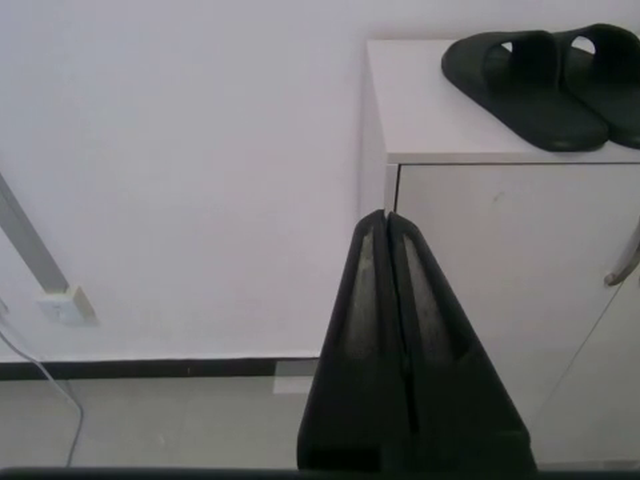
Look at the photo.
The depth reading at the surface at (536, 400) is 567 mm.
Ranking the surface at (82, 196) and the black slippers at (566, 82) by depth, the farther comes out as the surface at (82, 196).
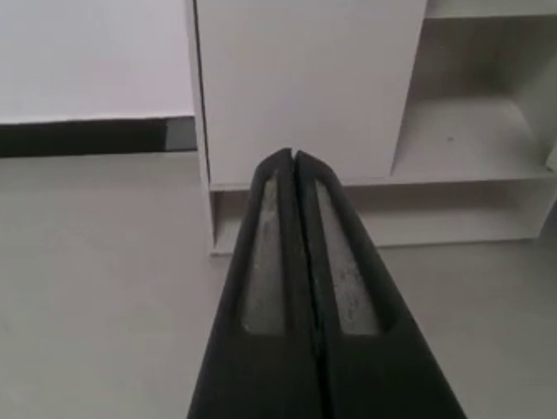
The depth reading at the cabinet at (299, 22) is 550 mm.
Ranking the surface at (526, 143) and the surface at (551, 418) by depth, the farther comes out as the surface at (526, 143).
